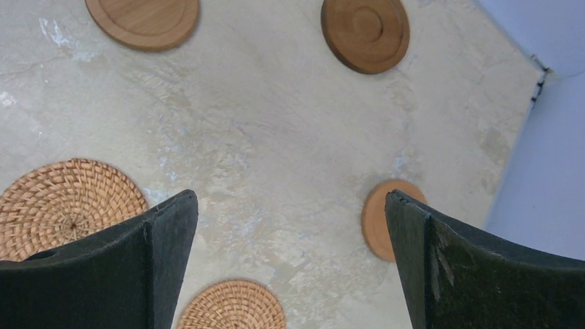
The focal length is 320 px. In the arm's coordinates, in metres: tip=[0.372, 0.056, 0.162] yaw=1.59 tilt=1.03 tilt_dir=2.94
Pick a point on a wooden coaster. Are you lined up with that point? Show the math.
Wooden coaster: pixel (365, 25)
Spot straight below the gripper: (234, 195)
Error right in the image: about 0.139 m
Error up in the image: about 0.185 m
Image right, in the arm's axes = (cos(yaw), sin(yaw)) = (cos(1.59), sin(1.59)) = (-0.019, 1.000)
Image up, in the arm's axes = (-sin(yaw), cos(yaw)) = (-1.000, -0.019)
Move = error right * image right + error up * image up = 0.139 * (-0.019, 1.000) + 0.185 * (-1.000, -0.019) = (-0.188, 0.135) m
Goal = tip + move = (0.372, 0.056) + (-0.188, 0.135) = (0.184, 0.191) m
Length of the move = sqrt((-0.188)^2 + 0.135^2) = 0.231 m
Lined up (within 0.02 m)? 0.231 >= 0.02, so no
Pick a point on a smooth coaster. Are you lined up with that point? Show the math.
Smooth coaster: pixel (376, 235)
Spot straight below the gripper: (234, 195)
Error right in the image: about 0.151 m
Error up in the image: about -0.044 m
Image right, in the arm's axes = (cos(yaw), sin(yaw)) = (cos(1.59), sin(1.59)) = (-0.019, 1.000)
Image up, in the arm's axes = (-sin(yaw), cos(yaw)) = (-1.000, -0.019)
Move = error right * image right + error up * image up = 0.151 * (-0.019, 1.000) + (-0.044) * (-1.000, -0.019) = (0.041, 0.152) m
Goal = tip + move = (0.372, 0.056) + (0.041, 0.152) = (0.413, 0.208) m
Length of the move = sqrt(0.041^2 + 0.152^2) = 0.157 m
Lined up (within 0.02 m)? 0.157 >= 0.02, so no
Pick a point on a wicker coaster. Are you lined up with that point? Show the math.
Wicker coaster: pixel (74, 196)
Spot straight below the gripper: (234, 195)
Error right in the image: about -0.126 m
Error up in the image: about -0.002 m
Image right, in the arm's axes = (cos(yaw), sin(yaw)) = (cos(1.59), sin(1.59)) = (-0.019, 1.000)
Image up, in the arm's axes = (-sin(yaw), cos(yaw)) = (-1.000, -0.019)
Move = error right * image right + error up * image up = -0.126 * (-0.019, 1.000) + (-0.002) * (-1.000, -0.019) = (0.004, -0.126) m
Goal = tip + move = (0.372, 0.056) + (0.004, -0.126) = (0.376, -0.070) m
Length of the move = sqrt(0.004^2 + (-0.126)^2) = 0.126 m
Lined up (within 0.02 m)? 0.126 >= 0.02, so no
